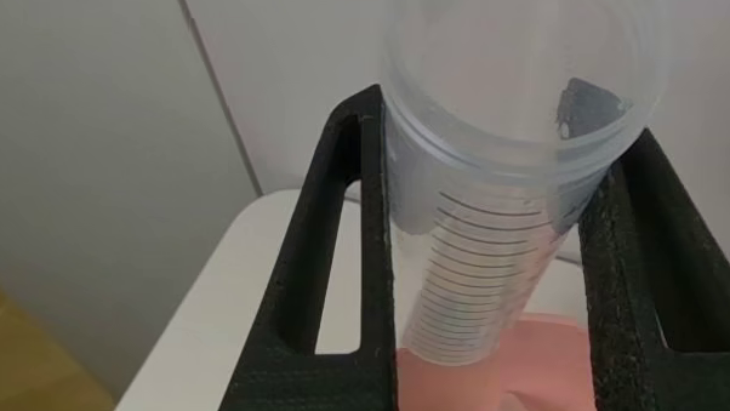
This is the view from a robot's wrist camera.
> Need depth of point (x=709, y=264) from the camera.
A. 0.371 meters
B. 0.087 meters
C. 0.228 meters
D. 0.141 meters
B
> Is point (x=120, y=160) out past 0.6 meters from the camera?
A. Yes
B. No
B
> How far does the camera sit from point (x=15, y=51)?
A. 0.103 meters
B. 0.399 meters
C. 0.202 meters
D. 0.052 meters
B
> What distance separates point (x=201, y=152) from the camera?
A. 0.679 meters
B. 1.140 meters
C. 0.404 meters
C
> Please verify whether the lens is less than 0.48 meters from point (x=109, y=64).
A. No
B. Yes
B
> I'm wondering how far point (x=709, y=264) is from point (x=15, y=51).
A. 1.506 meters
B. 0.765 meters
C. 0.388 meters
C
